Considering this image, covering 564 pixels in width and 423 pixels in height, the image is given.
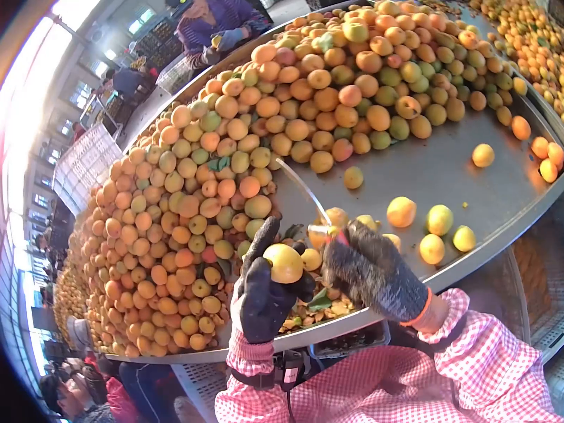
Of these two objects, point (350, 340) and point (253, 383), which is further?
point (350, 340)

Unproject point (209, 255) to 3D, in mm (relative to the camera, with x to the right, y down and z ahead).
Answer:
(-167, 97, 466)

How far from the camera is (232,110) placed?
17.51 inches

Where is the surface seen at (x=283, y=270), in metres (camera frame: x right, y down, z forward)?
(0.001, 0.064, 0.229)

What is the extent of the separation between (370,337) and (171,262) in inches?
23.94

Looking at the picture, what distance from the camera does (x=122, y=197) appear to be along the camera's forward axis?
1.398ft

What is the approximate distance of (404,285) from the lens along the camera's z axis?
0.517 feet

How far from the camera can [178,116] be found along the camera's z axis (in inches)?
16.11

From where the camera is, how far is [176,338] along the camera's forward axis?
0.418 m

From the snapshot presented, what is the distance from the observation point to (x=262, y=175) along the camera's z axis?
0.473 m

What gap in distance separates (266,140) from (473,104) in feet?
1.639

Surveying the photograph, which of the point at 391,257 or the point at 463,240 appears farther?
the point at 463,240

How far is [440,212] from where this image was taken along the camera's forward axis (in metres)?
0.281

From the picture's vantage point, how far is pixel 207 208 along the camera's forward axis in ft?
1.510

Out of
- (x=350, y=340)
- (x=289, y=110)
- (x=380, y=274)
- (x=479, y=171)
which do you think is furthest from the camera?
(x=350, y=340)

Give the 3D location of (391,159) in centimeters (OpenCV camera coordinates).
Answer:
(22.1, -10.9, 39.1)

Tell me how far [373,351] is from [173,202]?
55.4cm

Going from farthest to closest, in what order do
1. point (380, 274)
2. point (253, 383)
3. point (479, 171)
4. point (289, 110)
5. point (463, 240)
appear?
point (289, 110) > point (479, 171) > point (463, 240) > point (253, 383) > point (380, 274)

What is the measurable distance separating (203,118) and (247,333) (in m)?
0.440

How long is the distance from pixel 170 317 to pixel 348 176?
1.732 ft

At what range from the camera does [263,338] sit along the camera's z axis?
9.13 inches

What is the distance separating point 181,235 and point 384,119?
487 mm
